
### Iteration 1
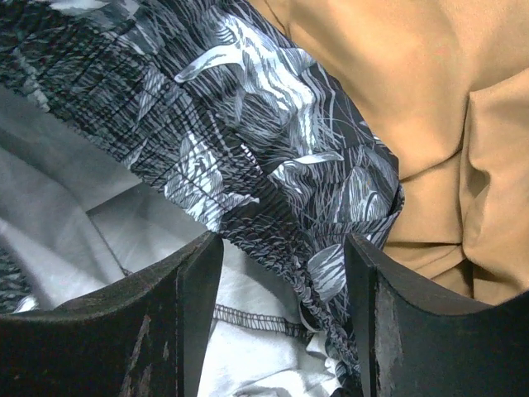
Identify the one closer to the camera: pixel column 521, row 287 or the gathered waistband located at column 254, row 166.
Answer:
The gathered waistband located at column 254, row 166.
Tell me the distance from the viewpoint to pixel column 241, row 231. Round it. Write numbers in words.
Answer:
Fifteen centimetres.

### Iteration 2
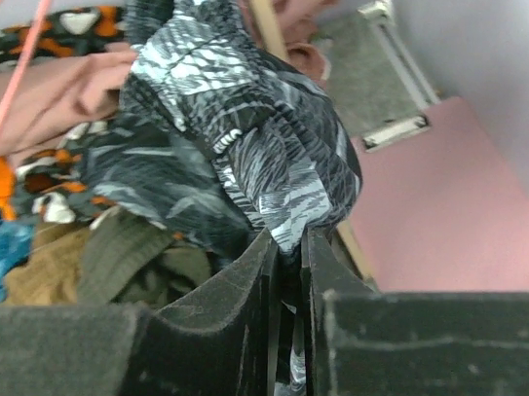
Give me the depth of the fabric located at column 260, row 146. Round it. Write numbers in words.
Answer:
Fourteen centimetres.
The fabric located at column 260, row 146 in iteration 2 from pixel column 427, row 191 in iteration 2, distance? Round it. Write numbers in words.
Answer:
Forty-four centimetres.
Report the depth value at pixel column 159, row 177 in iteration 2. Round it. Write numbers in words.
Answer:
Forty-seven centimetres.
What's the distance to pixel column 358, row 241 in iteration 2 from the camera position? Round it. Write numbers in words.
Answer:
Fifty-three centimetres.
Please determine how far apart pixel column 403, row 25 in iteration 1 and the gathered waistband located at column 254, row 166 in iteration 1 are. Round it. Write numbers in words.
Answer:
Twelve centimetres.
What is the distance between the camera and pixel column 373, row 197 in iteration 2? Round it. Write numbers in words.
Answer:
Fifty-five centimetres.
